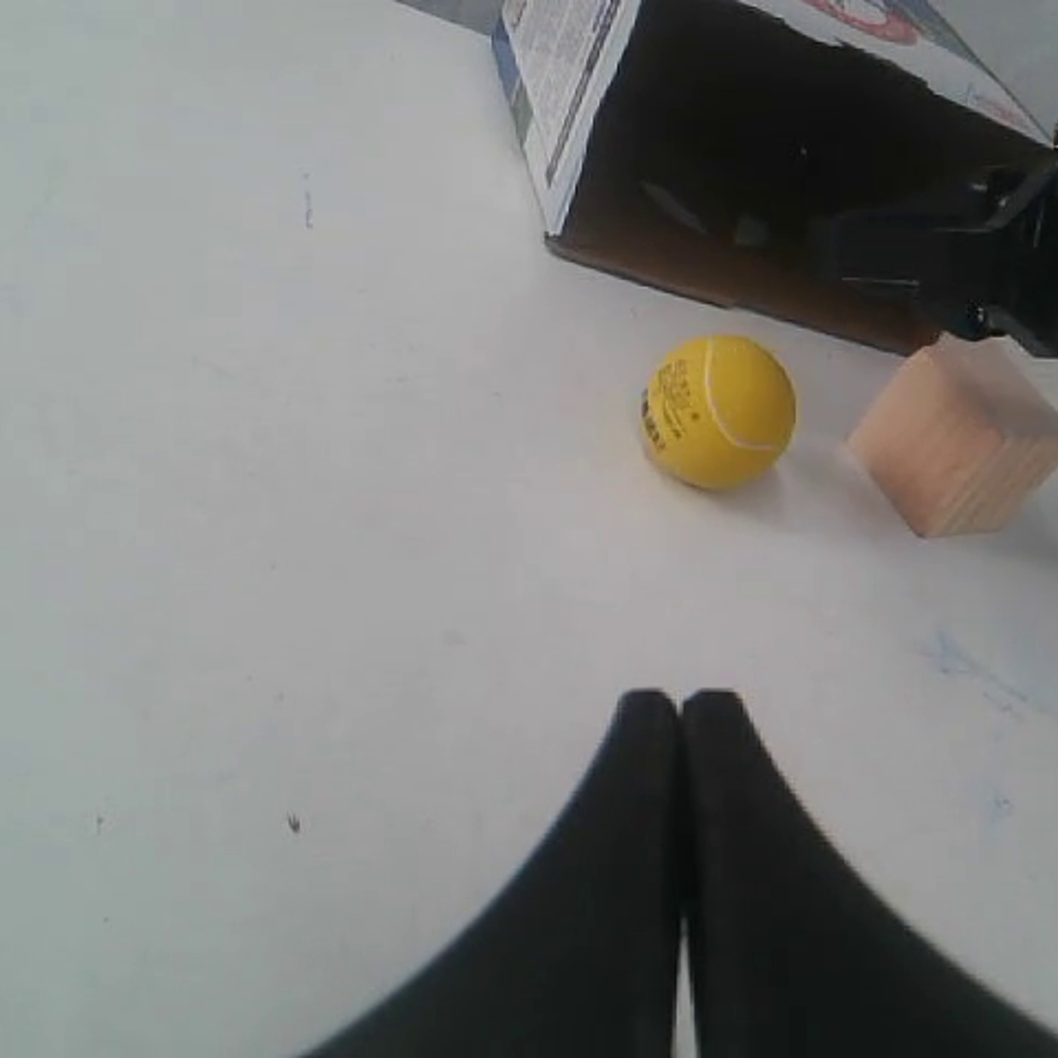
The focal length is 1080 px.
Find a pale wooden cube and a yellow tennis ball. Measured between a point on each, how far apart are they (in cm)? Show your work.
Pale wooden cube: pixel (957, 439), depth ≈ 45.0 cm
Yellow tennis ball: pixel (717, 406), depth ≈ 38.3 cm
Offset across the image ≈ 10.3 cm
Depth offset = 45.0 - 38.3 = 6.7 cm
Straight-line distance = √(offset across the image² + depth offset²) = √(10.3² + 6.7²) = 12.3 cm
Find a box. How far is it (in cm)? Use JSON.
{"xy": [693, 131], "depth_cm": 48.2}
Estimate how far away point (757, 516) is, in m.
0.42
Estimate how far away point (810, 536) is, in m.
0.43
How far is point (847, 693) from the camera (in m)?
0.37
